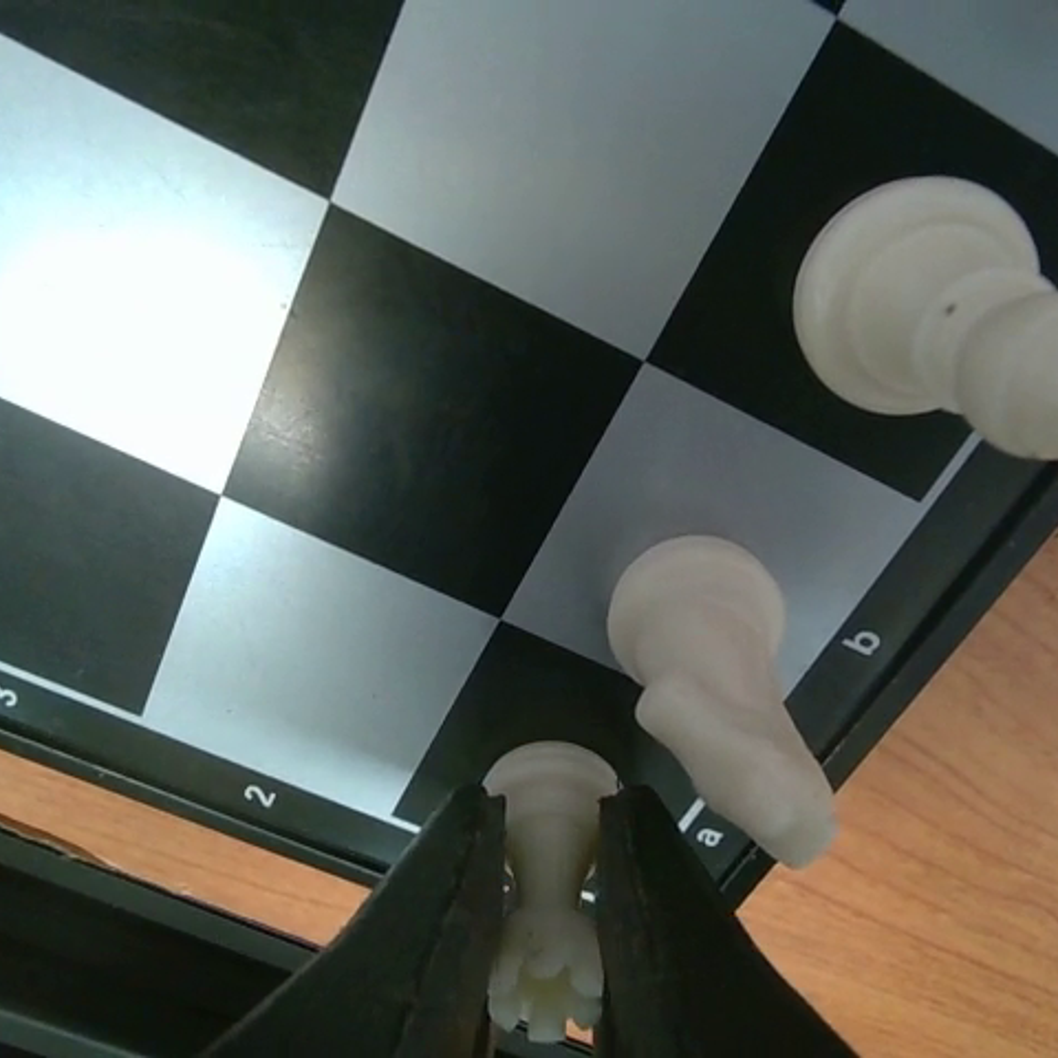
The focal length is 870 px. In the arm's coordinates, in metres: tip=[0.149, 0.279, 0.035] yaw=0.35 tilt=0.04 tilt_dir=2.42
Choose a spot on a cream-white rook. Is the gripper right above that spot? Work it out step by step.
Cream-white rook: pixel (549, 893)
Where the gripper would land: (559, 833)
Gap right in the picture ≈ 0.000 m
Gap up in the picture ≈ -0.001 m
Picture right, in the arm's axes = (cos(yaw), sin(yaw)) = (cos(0.35), sin(0.35)) = (0.939, 0.343)
Picture up, in the arm's axes = (-sin(yaw), cos(yaw)) = (-0.343, 0.939)
Move = gap right × picture right + gap up × picture up = 0.000 × (0.939, 0.343) + (-0.001) × (-0.343, 0.939) = (0.000, -0.001) m
Goal = tip + move = (0.149, 0.279) + (0.000, -0.001) = (0.149, 0.278) m
Length of the move = √(0.000² + (-0.001)²) = 0.001 m
Lined up (within 0.02 m)? 0.001 < 0.02, so yes
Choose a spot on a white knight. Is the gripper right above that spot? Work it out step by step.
White knight: pixel (708, 673)
Where the gripper would land: (559, 833)
Gap right in the picture ≈ 0.013 m
Gap up in the picture ≈ 0.029 m
Picture right, in the arm's axes = (cos(yaw), sin(yaw)) = (cos(0.35), sin(0.35)) = (0.939, 0.343)
Picture up, in the arm's axes = (-sin(yaw), cos(yaw)) = (-0.343, 0.939)
Move = gap right × picture right + gap up × picture up = 0.013 × (0.939, 0.343) + 0.029 × (-0.343, 0.939) = (0.002, 0.032) m
Goal = tip + move = (0.149, 0.279) + (0.002, 0.032) = (0.151, 0.311) m
Length of the move = √(0.002² + 0.032²) = 0.032 m
Lined up (within 0.02 m)? 0.032 ≥ 0.02, so no
